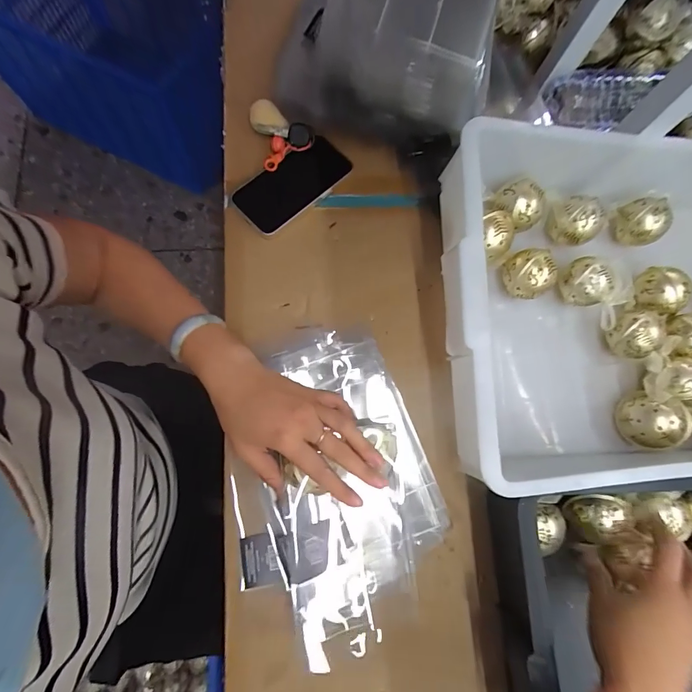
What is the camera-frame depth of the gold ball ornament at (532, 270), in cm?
42.6
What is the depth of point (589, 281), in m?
0.42
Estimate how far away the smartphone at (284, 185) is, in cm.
46.3
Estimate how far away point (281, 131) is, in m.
0.45
